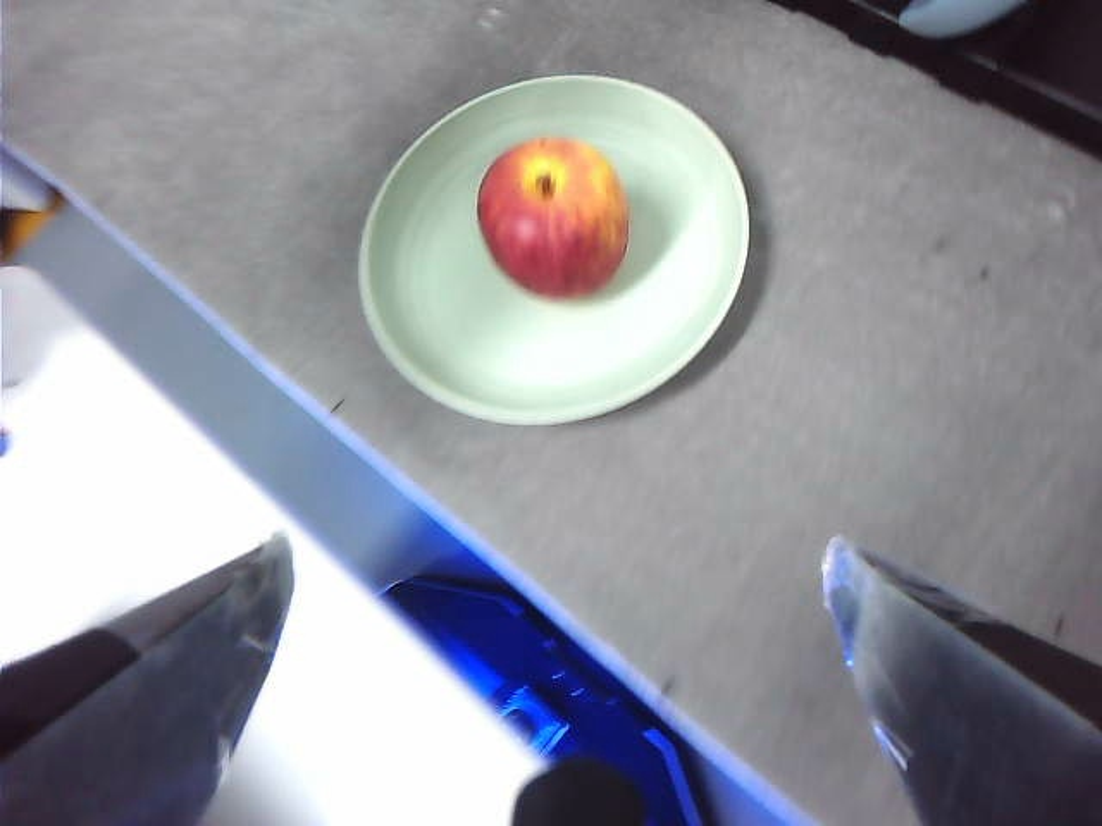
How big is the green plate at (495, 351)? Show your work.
Physical span ~ 19.9 cm
Edges: (362, 249), (746, 249)
Span in pixels = 746 - 362 = 384 px
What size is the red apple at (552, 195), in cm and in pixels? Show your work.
Physical span ~ 7.2 cm
Edges: (552, 138), (552, 295)
Span in pixels = 295 - 138 = 157 px
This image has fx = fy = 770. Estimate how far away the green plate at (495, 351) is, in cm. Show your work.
Distance = focal length * physical span / span in pixels = 770 * 19.9 / 384 = 39.9 cm
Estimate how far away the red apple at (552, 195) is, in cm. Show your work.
Distance = focal length * physical span / span in pixels = 770 * 7.2 / 157 = 35.3 cm
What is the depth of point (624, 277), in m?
0.41
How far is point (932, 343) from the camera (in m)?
0.37
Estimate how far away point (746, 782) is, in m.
0.33
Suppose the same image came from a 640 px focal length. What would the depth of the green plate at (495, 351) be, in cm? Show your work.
Distance = focal length * physical span / span in pixels = 640 * 19.9 / 384 = 33.2 cm
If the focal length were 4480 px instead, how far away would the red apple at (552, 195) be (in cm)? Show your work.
Distance = focal length * physical span / span in pixels = 4480 * 7.2 / 157 = 205.5 cm
